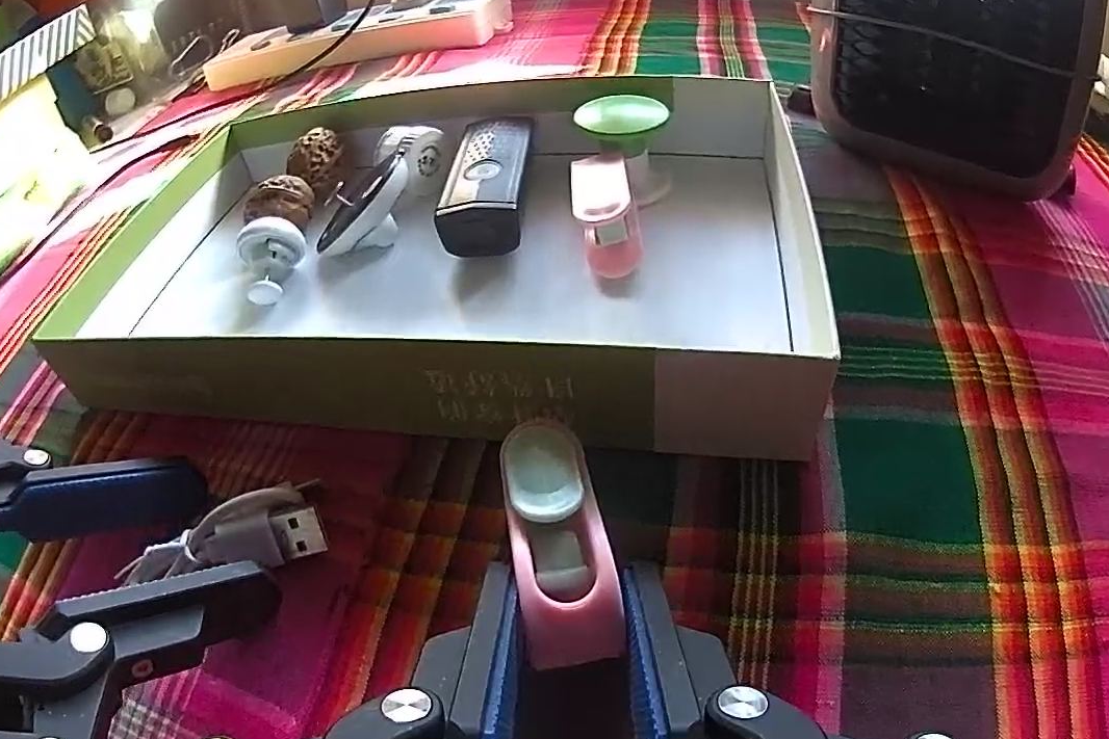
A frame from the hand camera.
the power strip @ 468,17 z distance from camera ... 355 mm
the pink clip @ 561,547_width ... 17 mm
